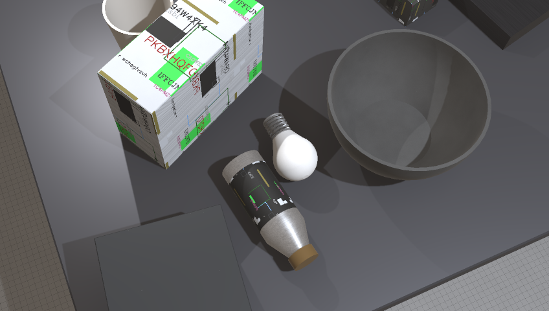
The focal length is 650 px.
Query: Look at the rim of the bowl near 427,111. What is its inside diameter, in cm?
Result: 16.9
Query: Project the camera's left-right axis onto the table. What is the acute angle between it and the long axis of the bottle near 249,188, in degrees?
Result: 57
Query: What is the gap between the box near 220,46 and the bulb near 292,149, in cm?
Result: 5.5
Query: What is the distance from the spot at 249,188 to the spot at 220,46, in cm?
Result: 15.1
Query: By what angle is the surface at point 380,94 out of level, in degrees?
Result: 46
